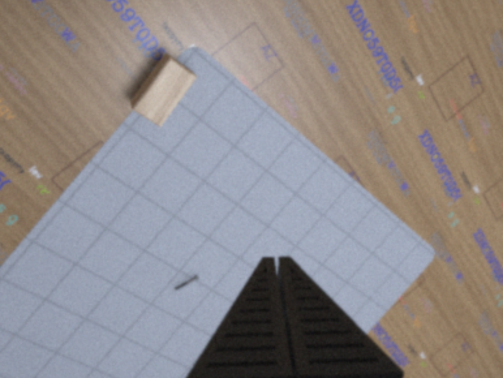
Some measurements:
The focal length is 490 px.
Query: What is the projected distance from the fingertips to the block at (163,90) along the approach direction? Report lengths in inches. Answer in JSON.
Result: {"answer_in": 9.9}
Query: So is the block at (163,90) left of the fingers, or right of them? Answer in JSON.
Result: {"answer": "left"}
